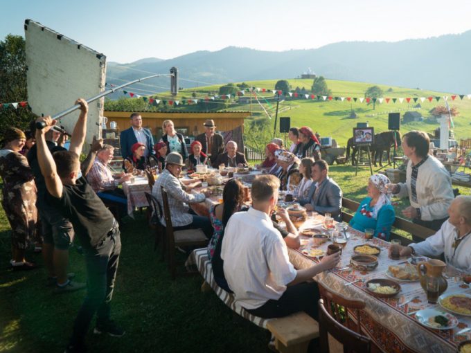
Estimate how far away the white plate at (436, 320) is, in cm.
229.9
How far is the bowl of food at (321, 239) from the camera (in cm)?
372.7
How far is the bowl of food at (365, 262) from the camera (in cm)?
311.5
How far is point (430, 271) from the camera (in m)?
2.512
